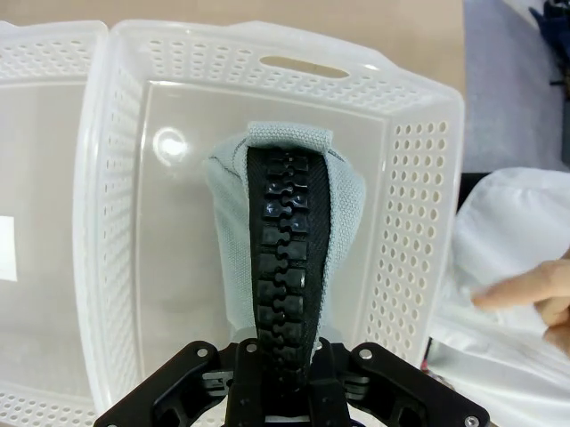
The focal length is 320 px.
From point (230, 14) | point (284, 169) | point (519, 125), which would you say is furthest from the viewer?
point (519, 125)

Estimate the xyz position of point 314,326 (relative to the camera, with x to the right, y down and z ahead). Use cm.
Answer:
(0.9, 3.1, 9.0)

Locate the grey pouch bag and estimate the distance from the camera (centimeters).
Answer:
[341, 214], 10.6 centimeters

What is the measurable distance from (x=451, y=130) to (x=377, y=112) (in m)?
0.067

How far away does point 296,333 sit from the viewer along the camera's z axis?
0.086 metres

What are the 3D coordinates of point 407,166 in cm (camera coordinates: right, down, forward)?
(9.0, -3.9, 22.5)

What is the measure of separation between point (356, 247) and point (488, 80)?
69.84 inches

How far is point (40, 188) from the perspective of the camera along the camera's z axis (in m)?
0.183

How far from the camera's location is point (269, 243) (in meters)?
0.087

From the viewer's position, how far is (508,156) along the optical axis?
1.546 m

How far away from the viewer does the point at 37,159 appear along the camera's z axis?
179mm

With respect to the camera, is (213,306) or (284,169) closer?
(284,169)

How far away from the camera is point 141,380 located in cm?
22.2

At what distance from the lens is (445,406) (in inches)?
2.84

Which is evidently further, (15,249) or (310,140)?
(15,249)

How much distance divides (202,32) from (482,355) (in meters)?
0.391

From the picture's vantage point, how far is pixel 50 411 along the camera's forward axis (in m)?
0.184

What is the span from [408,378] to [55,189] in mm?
233
